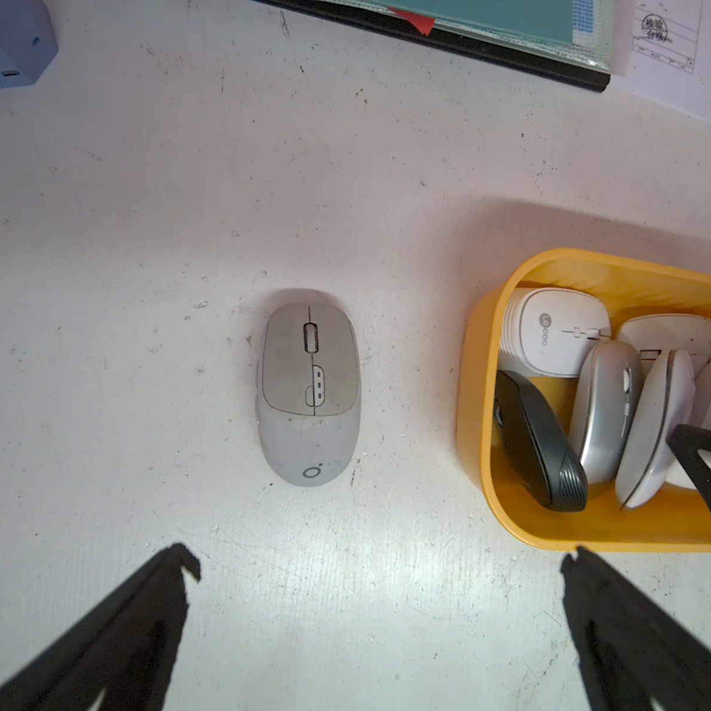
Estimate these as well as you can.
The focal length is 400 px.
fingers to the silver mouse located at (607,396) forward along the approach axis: 16.5 cm
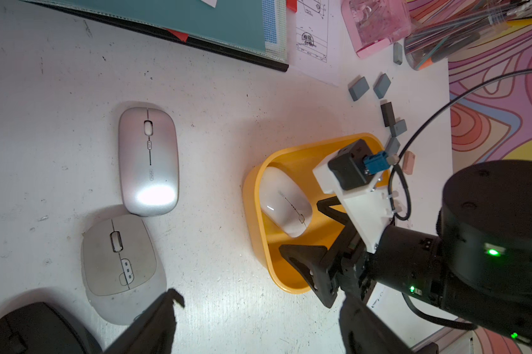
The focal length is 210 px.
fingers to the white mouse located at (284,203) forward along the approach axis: 18.5 cm
